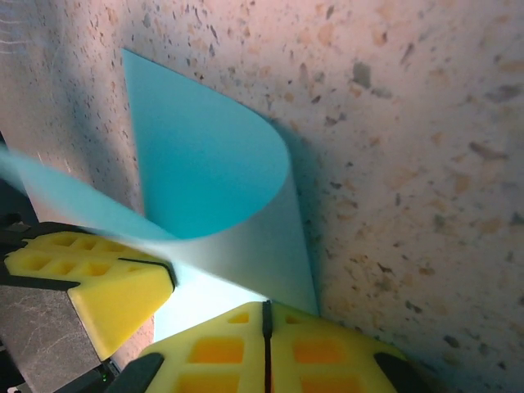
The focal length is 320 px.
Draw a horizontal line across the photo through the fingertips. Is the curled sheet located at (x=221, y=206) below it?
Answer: No.
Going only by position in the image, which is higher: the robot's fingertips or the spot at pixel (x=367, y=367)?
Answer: The robot's fingertips.
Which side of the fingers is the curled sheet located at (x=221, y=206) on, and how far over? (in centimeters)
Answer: Left: 1.4 centimeters.
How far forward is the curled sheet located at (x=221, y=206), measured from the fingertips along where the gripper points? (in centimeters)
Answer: 1.6 centimeters.
